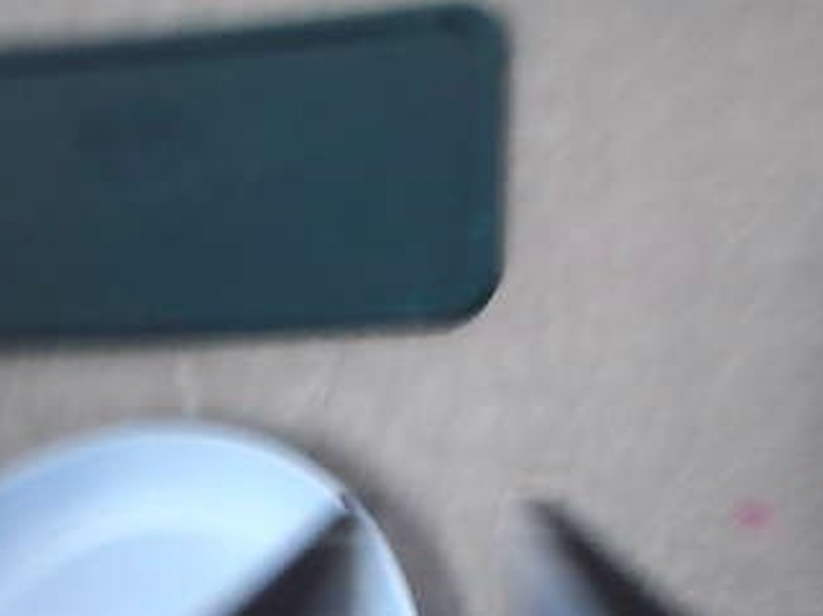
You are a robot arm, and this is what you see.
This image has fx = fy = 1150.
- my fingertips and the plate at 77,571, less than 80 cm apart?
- yes
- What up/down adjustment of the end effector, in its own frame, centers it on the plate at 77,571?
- down: 16.3 cm
